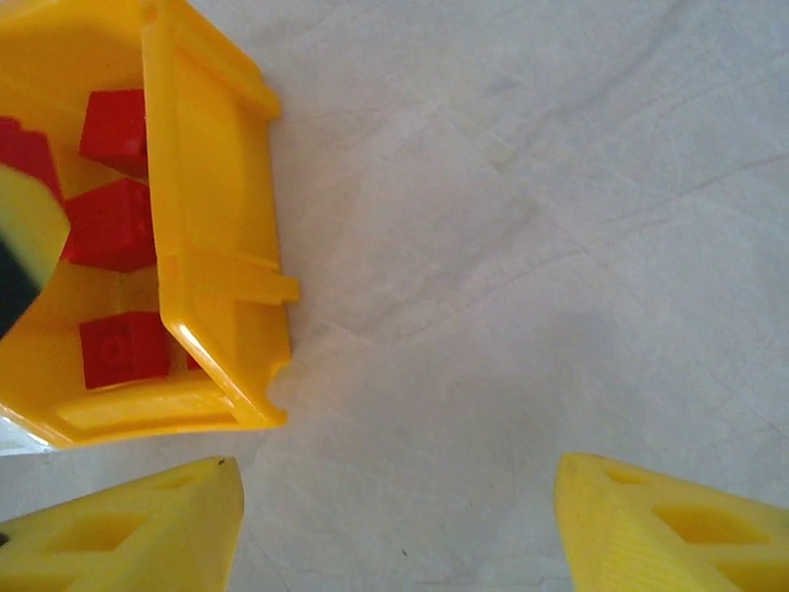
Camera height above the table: 0.193 m
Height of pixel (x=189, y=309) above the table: 0.077 m
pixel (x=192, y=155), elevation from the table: 0.062 m
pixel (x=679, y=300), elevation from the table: 0.000 m
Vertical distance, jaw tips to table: 0.103 m
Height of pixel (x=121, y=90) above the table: 0.035 m
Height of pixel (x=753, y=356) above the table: 0.000 m
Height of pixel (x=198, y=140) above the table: 0.058 m
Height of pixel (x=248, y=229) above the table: 0.029 m
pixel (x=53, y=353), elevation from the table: 0.044 m
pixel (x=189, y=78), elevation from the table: 0.060 m
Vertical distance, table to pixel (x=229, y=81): 0.037 m
